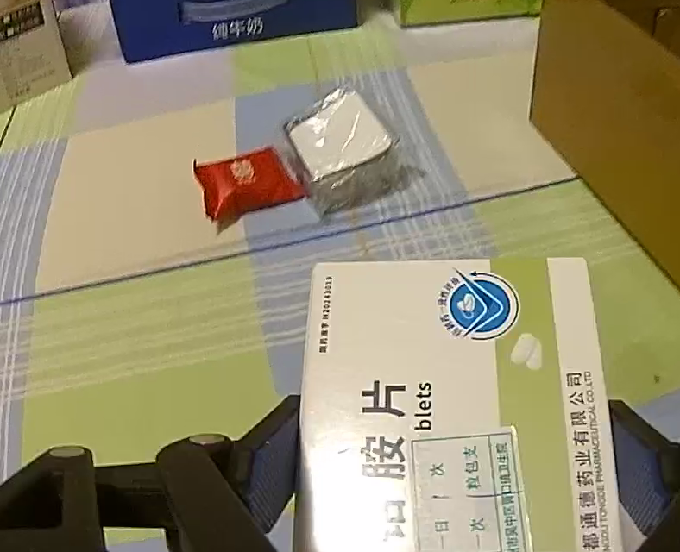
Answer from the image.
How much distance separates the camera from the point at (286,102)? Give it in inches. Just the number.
19.6
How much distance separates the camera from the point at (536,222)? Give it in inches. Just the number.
15.4
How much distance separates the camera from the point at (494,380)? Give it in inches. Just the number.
5.4
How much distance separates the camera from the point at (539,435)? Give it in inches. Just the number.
5.1
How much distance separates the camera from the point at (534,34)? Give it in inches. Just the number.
21.8
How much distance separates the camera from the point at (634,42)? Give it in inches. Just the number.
12.1
